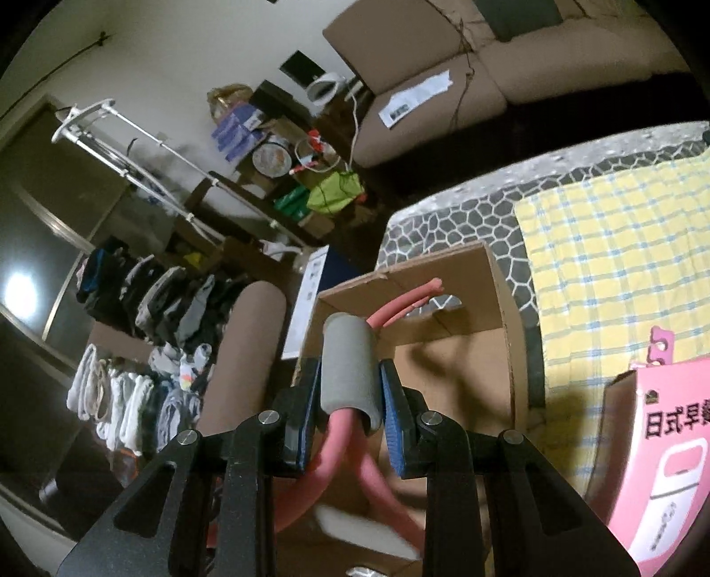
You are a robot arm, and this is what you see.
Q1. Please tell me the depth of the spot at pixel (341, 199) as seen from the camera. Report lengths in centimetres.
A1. 122.1 centimetres

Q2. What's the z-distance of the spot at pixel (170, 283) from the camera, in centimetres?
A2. 83.8 centimetres

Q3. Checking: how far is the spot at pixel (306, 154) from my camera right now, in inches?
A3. 50.6 inches

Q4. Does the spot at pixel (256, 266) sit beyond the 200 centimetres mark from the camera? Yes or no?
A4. no

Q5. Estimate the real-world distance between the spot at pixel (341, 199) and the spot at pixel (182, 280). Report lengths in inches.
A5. 30.8 inches

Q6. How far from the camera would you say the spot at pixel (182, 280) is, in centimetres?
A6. 86.5 centimetres

